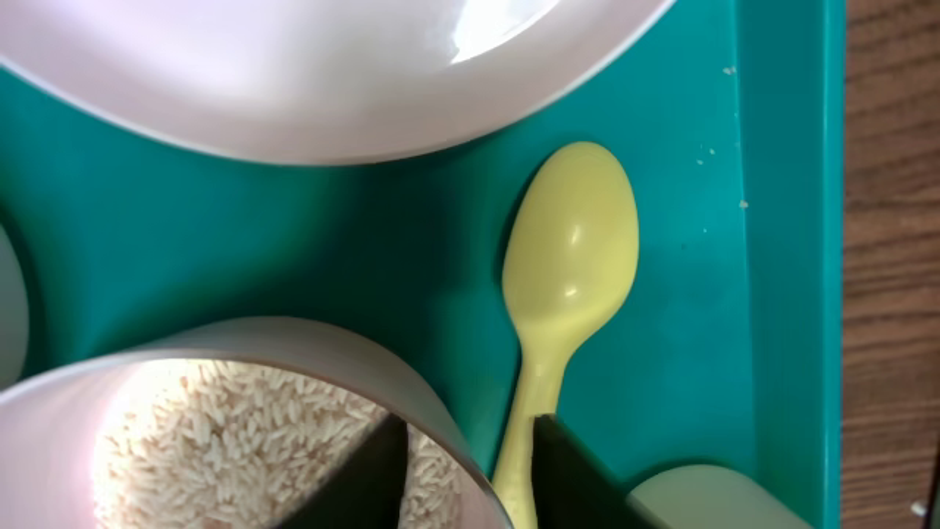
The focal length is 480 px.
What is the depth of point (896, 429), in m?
0.153
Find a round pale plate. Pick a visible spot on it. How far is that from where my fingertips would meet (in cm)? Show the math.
Where the fingertips would meet: at (466, 434), depth ~ 9.5 cm
Round pale plate: at (282, 81), depth ~ 10.7 cm
Ahead = object depth - fingertip depth = 10.7 - 9.5 = 1.2 cm
Right of the fingertips ~ -4.2 cm
Down from the fingertips ~ -7.5 cm
Distance = sqrt(ahead**2 + right**2 + down**2) = sqrt(1.2**2 + (-4.2)**2 + (-7.5)**2) = 8.7 cm
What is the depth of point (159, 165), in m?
0.116
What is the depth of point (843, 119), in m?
0.125
